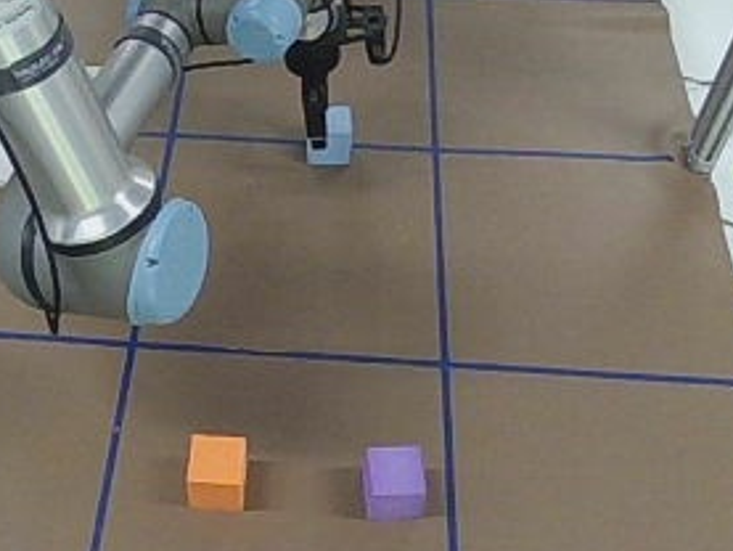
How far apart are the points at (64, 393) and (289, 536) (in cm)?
33.5
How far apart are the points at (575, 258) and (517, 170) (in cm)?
18.2
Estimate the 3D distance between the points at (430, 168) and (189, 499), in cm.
64.9
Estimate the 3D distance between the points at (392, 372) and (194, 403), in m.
0.252
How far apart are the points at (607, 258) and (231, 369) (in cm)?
54.6
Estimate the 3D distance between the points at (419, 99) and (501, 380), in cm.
53.6
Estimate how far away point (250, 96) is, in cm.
152.9
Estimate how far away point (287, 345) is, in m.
1.252
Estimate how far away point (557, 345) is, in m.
1.253
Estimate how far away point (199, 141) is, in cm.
146.9
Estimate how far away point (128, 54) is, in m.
1.090
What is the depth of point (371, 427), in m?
1.180
